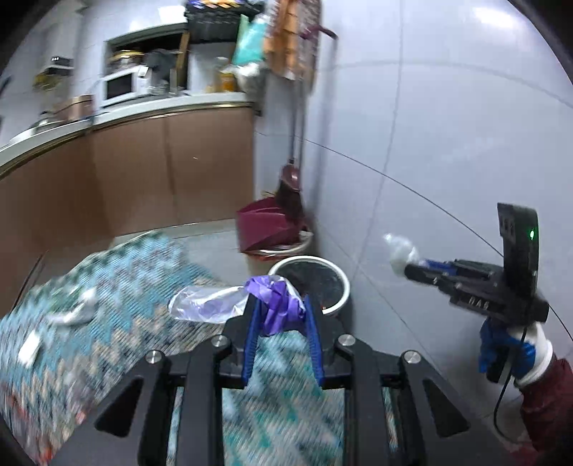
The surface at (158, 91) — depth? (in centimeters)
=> 104.2 cm
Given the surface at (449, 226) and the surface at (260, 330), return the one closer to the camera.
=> the surface at (260, 330)
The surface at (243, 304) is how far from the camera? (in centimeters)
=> 12.1 cm
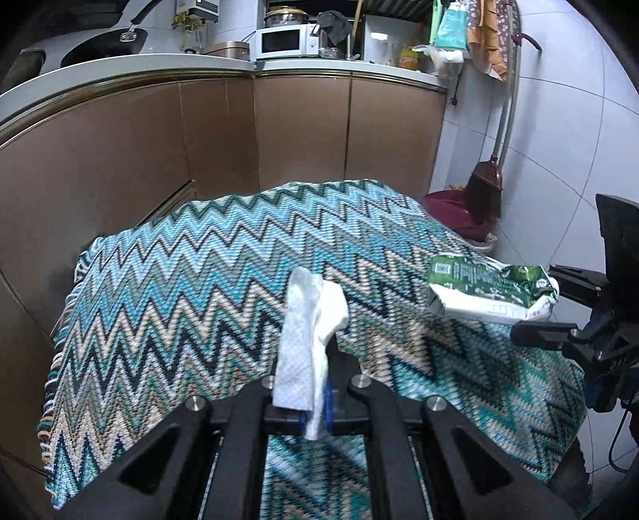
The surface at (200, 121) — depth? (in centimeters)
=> 58.8 cm
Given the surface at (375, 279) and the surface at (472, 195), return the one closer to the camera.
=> the surface at (375, 279)
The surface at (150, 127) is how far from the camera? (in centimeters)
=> 39.4 cm
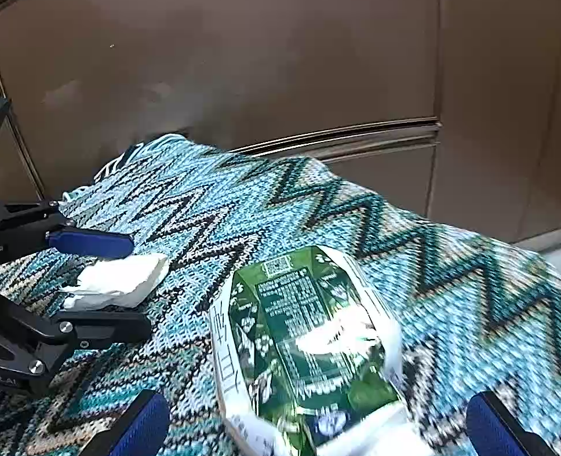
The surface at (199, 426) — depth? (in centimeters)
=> 13.7 cm
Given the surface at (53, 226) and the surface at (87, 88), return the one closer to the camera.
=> the surface at (53, 226)
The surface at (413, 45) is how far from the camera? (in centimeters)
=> 42.0 cm
